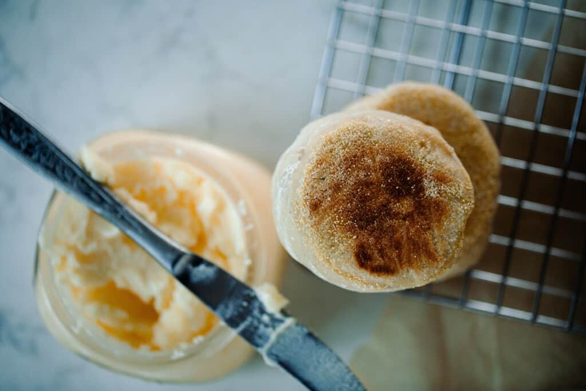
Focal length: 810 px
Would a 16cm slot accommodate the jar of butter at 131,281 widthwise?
Yes

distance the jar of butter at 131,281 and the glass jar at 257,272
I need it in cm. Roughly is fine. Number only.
5

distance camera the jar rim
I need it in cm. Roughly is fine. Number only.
31

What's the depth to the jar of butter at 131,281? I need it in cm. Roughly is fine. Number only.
32

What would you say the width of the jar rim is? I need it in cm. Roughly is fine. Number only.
8

